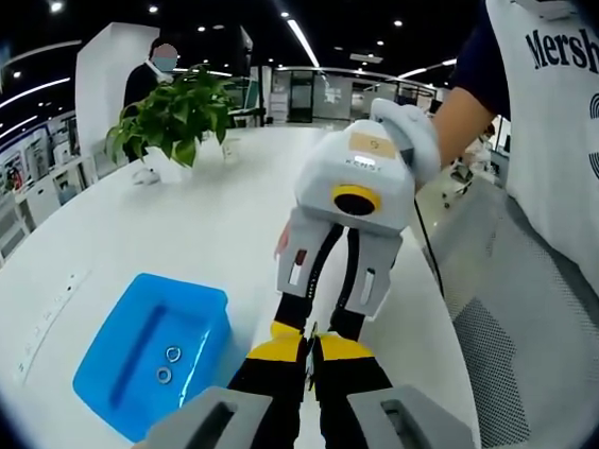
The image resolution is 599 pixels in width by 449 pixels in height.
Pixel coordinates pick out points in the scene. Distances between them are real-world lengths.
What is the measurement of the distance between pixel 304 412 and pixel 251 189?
488mm

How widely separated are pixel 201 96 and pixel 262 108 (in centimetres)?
132.5

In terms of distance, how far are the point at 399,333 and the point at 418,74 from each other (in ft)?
22.174

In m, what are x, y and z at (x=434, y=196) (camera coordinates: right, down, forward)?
(1.720, -0.371, 2.468)

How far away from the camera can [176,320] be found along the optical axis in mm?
217

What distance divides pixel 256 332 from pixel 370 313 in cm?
13.4

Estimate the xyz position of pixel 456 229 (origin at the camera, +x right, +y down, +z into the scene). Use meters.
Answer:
(0.251, 0.006, 0.296)

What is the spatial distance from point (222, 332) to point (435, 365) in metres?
0.227

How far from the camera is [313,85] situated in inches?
217.72

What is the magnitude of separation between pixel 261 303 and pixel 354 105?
6.570 meters

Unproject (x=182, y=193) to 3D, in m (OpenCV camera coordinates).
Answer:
(-0.307, -0.083, 0.526)

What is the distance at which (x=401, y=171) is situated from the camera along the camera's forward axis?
10.4cm

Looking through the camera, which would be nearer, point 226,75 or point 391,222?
point 391,222

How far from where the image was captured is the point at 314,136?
4.107 feet

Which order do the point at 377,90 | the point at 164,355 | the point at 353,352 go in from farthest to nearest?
the point at 377,90 → the point at 164,355 → the point at 353,352

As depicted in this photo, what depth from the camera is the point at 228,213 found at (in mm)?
435

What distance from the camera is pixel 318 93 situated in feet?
18.525

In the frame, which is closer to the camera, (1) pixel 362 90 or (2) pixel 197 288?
(2) pixel 197 288

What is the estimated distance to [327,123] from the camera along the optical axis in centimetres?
577.7

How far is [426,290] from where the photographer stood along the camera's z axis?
26.5 cm

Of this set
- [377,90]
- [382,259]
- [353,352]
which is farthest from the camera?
[377,90]

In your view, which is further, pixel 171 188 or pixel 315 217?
pixel 171 188

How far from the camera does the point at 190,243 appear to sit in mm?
348
